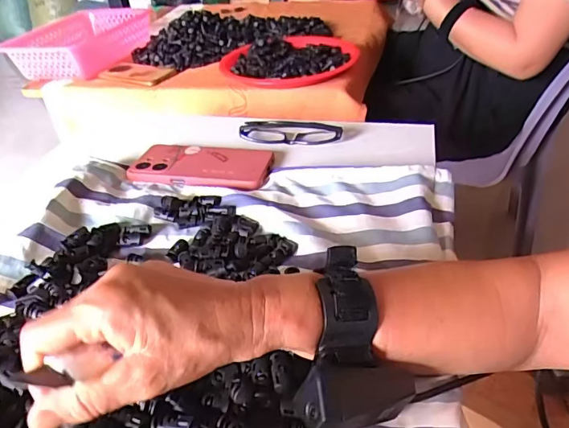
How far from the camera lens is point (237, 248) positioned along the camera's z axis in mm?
406

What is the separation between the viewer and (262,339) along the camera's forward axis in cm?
25.6

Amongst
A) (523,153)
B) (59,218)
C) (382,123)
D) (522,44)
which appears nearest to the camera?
(59,218)

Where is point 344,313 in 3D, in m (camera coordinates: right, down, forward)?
(0.036, 0.059, 0.269)

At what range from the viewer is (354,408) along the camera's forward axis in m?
0.261

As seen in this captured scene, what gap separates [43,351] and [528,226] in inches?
44.61

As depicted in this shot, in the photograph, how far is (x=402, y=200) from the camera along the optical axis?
0.451 m

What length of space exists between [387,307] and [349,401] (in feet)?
0.201

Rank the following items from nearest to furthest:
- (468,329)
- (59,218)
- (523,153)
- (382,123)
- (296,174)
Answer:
(468,329) < (59,218) < (296,174) < (382,123) < (523,153)

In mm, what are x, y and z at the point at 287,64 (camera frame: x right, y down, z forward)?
(5, -268, 812)

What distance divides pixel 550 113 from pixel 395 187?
588 mm

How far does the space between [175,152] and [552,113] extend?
28.75 inches

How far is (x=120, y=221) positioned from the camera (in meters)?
0.469

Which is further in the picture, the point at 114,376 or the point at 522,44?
the point at 522,44

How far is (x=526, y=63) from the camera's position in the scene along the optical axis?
0.777 m

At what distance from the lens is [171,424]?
0.280 meters

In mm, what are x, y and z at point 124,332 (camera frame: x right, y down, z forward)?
(-82, 60, 230)

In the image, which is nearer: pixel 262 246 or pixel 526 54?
pixel 262 246

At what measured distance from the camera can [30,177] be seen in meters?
0.909

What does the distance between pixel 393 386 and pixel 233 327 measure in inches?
4.21

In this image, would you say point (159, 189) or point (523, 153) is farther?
point (523, 153)

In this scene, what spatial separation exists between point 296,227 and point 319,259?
0.138ft

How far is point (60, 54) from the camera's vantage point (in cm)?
90.4
